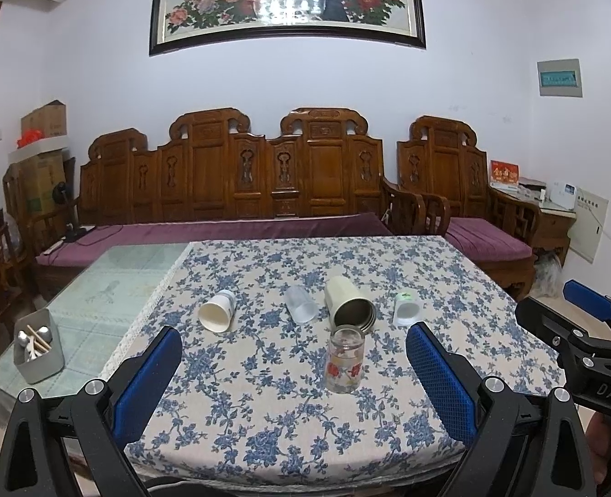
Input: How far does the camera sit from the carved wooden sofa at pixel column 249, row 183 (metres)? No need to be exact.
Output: 1.61 m.
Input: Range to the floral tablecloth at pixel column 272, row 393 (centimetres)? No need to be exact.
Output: 42 cm.
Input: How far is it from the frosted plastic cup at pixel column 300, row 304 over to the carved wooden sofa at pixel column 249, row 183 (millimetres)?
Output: 1192 mm.
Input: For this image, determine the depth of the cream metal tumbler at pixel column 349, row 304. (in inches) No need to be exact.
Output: 22 in.
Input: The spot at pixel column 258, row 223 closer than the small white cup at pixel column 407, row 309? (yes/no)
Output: No.
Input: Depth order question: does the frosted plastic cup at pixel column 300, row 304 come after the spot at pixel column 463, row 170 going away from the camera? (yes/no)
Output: No.
